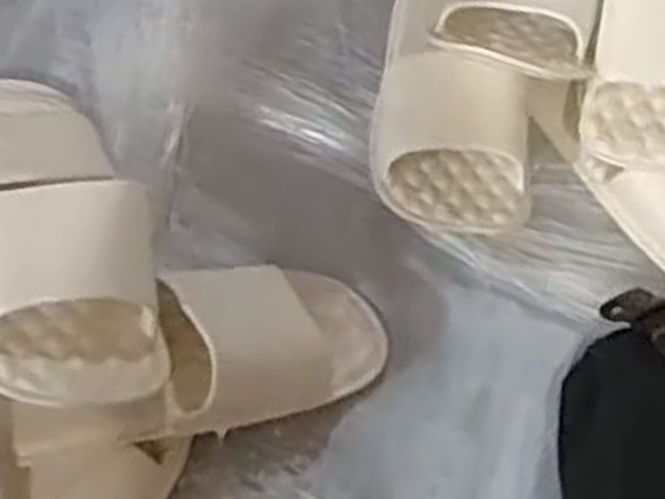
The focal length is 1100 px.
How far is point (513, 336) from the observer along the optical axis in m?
0.620

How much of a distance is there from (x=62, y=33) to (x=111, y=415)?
1.039 ft

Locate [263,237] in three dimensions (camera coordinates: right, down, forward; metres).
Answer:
(-0.040, -0.008, 0.664)

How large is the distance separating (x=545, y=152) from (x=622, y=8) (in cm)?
10.3

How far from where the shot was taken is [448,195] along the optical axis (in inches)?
26.00

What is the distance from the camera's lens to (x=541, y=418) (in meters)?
0.591

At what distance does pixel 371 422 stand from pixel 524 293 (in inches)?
4.68

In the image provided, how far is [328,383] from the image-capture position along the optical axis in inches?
23.44

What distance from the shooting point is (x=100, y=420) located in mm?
577

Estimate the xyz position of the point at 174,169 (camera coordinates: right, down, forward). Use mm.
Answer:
(-95, -50, 683)

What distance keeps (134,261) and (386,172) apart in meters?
0.175

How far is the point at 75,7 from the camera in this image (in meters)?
0.792

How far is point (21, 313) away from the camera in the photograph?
567 millimetres

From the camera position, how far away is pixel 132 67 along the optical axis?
734 millimetres

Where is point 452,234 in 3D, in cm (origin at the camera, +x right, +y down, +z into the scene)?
(7.3, -0.9, 65.5)

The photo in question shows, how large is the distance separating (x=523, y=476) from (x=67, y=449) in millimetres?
232

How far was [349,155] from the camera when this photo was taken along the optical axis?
69.6 cm
